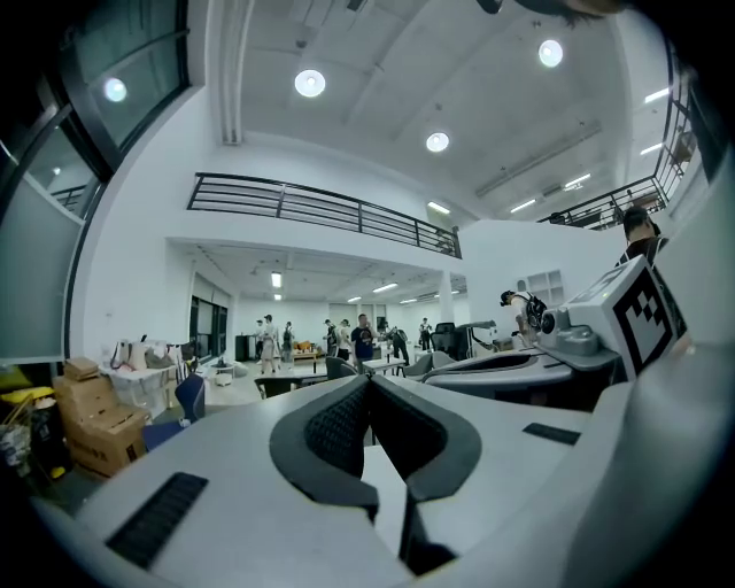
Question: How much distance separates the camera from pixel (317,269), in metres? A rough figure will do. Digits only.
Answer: 4.19

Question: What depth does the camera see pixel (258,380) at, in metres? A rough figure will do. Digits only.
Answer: 1.54

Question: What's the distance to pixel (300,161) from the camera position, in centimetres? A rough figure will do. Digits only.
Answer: 315

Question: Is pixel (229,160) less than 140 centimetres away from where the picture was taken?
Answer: Nope

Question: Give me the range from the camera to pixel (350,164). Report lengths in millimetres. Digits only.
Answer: 3802

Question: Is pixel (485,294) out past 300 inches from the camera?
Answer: Nope

